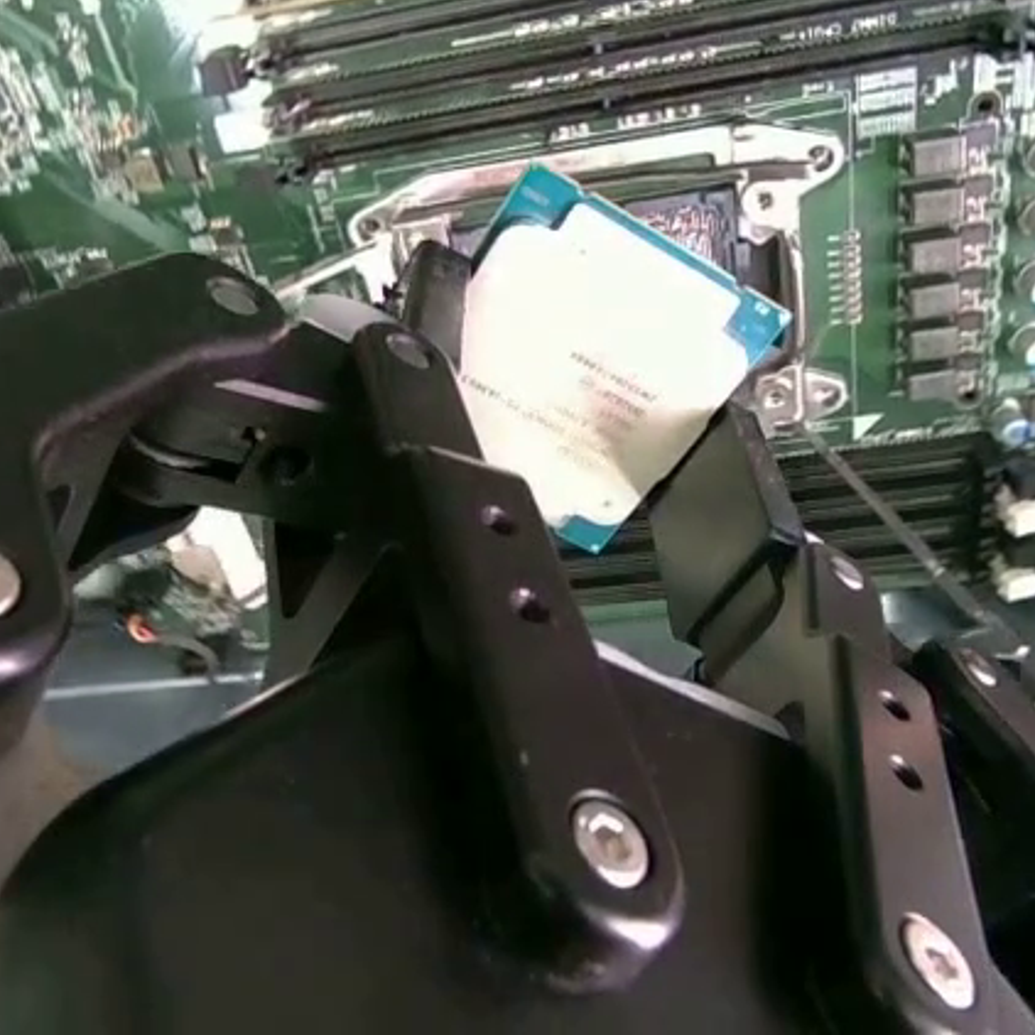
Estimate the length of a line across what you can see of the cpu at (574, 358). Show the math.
Physical size: about 4.4 cm
Endpoints: (466, 288), (696, 438)
Size in the image = sqrt((696 - 466)^2 + (438 - 288)^2) = 275 px
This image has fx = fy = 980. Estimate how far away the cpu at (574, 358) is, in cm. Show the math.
Distance from the camera = focal length * physical size / size in the image = 980 * 4.4 / 275 = 15.7 cm
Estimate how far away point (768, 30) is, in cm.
18.1
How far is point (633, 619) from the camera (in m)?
0.269
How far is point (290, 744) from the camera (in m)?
0.068
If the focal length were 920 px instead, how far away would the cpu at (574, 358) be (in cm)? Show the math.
Distance from the camera = focal length * physical size / size in the image = 920 * 4.4 / 275 = 14.7 cm
